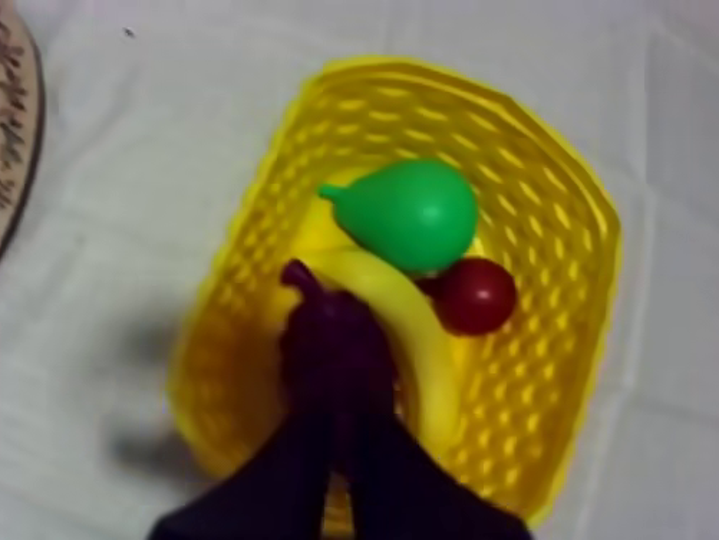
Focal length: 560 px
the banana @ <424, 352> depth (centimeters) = 29.7
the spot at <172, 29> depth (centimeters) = 34.0
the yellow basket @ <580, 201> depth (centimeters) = 28.0
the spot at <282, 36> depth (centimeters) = 35.7
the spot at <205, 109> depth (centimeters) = 33.3
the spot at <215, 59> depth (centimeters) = 34.2
